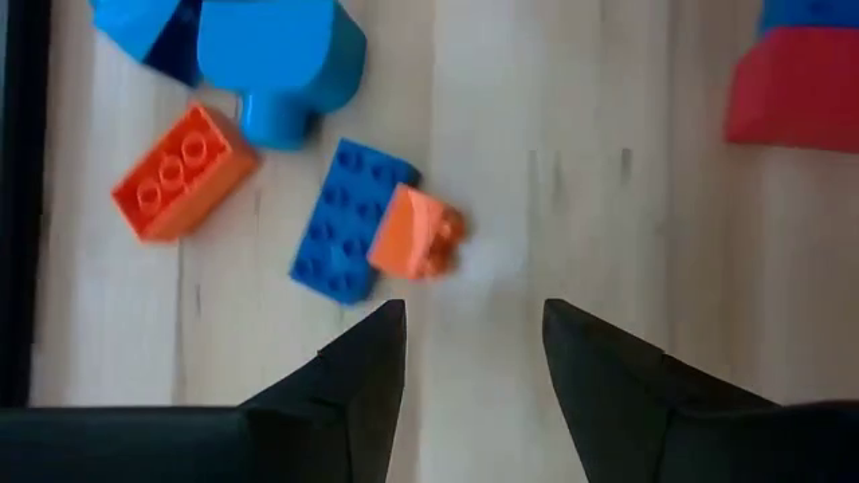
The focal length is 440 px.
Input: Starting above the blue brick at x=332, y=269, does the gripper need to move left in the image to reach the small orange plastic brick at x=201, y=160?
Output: yes
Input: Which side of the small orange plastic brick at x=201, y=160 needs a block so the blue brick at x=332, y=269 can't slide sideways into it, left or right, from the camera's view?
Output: right
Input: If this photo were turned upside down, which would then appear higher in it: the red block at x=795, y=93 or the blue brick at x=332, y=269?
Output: the blue brick
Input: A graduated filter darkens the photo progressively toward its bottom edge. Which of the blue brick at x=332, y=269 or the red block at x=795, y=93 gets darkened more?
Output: the blue brick
